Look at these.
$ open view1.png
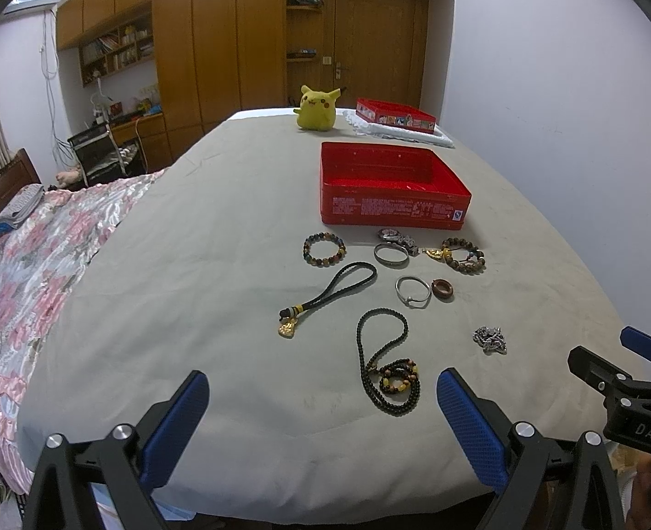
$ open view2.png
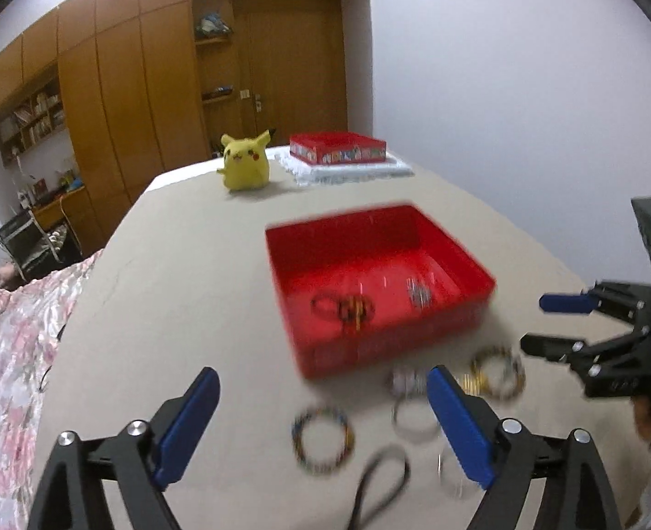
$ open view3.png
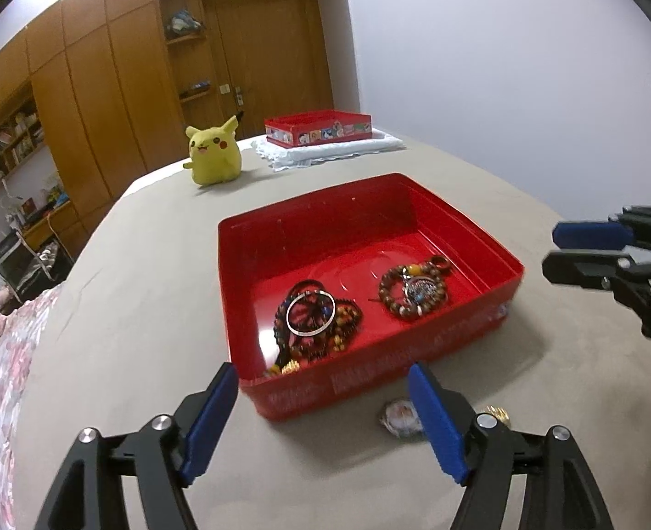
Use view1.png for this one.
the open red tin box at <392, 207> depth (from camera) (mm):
425
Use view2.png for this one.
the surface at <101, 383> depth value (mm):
264
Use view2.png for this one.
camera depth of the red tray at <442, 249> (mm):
401
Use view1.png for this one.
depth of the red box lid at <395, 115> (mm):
867
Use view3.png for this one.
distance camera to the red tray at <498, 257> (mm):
233
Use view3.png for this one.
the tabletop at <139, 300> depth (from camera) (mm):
331
